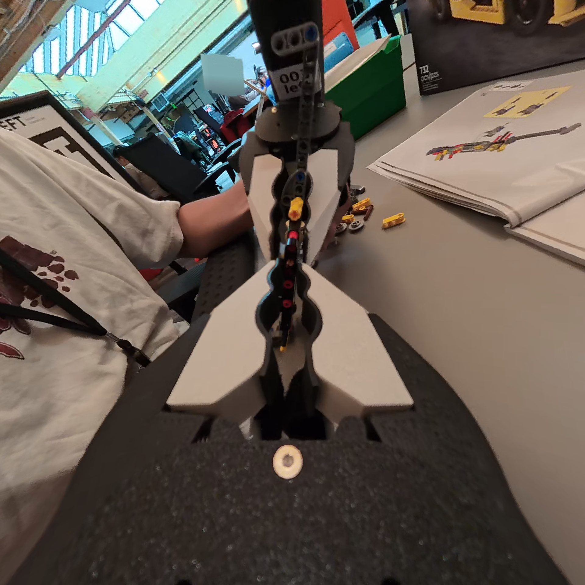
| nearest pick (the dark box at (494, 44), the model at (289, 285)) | model |
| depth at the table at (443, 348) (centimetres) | 16.6 |
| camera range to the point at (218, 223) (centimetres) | 40.3 |
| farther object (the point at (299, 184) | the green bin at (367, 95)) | green bin at (367, 95) |
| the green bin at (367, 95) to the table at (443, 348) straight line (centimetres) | 48.3 |
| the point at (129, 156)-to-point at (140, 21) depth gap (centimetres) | 335.3 |
